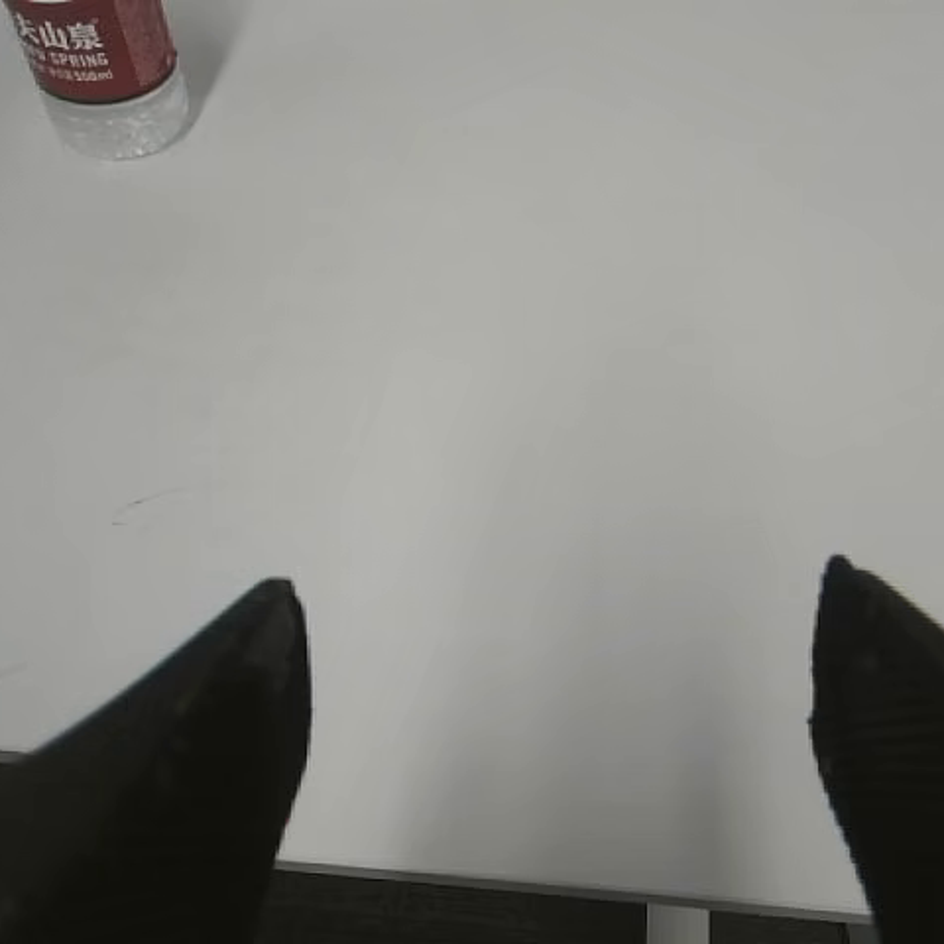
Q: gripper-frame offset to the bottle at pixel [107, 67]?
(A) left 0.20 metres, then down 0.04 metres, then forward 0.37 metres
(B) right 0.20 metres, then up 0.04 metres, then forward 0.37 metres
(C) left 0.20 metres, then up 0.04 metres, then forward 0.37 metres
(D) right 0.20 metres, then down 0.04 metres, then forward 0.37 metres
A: (C)
